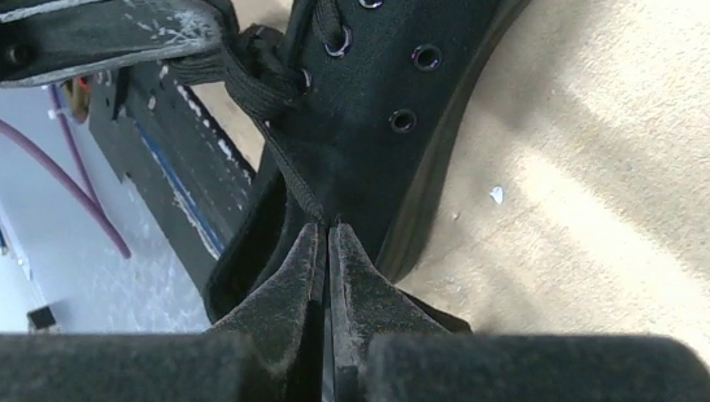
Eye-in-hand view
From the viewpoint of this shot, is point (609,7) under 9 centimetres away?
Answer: Nope
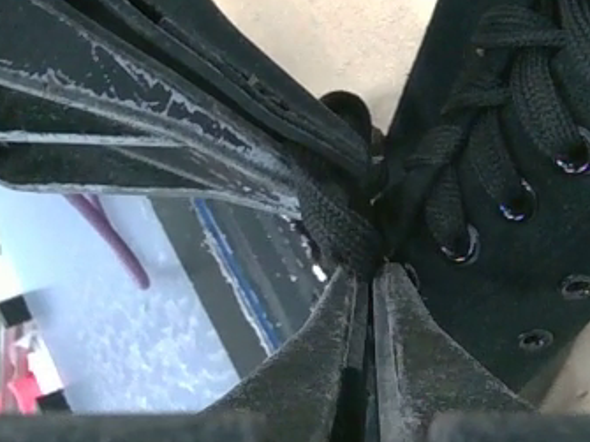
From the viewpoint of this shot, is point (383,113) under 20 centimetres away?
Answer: Nope
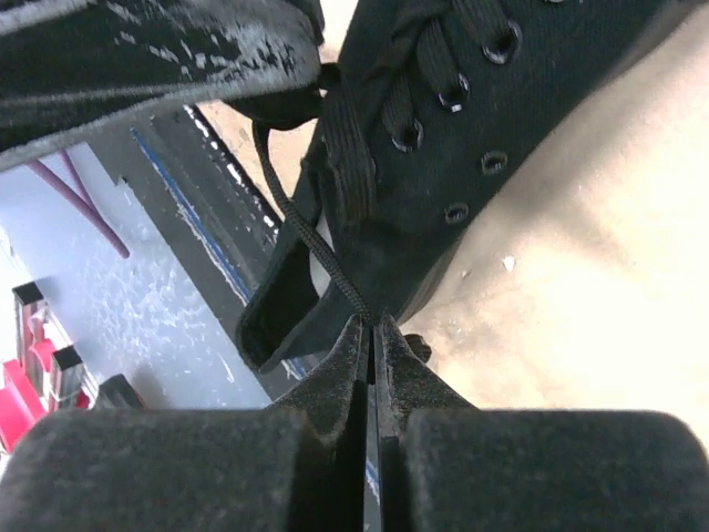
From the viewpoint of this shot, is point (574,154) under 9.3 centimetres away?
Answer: Nope
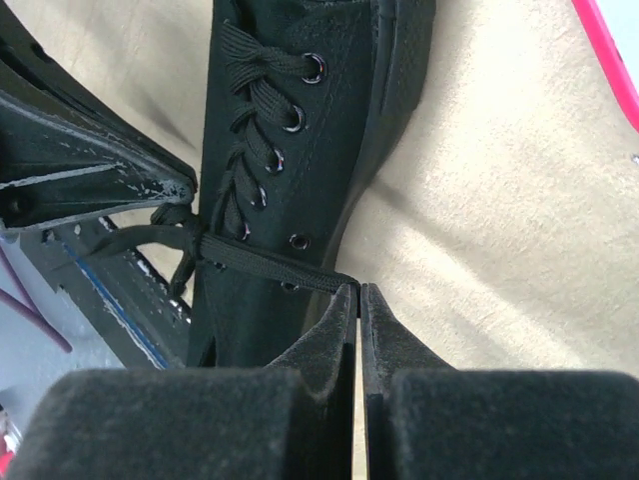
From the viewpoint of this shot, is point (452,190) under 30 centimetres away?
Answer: Yep
